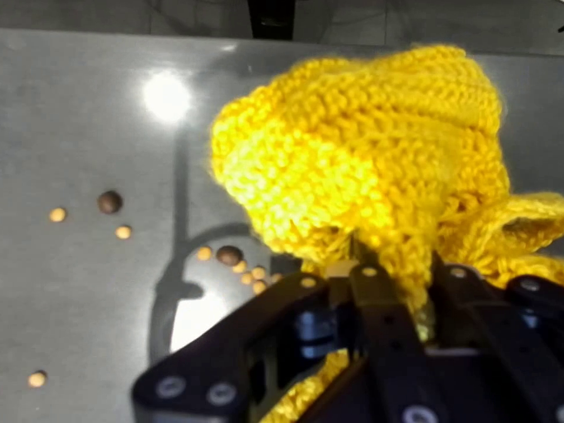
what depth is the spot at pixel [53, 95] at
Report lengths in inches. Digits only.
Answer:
8
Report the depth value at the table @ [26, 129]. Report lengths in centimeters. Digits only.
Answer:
20
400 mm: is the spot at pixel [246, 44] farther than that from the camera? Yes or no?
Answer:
No.
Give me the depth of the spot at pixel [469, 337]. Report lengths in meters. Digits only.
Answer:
0.10
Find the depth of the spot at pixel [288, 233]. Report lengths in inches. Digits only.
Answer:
6
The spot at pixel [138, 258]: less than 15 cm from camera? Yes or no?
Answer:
No.
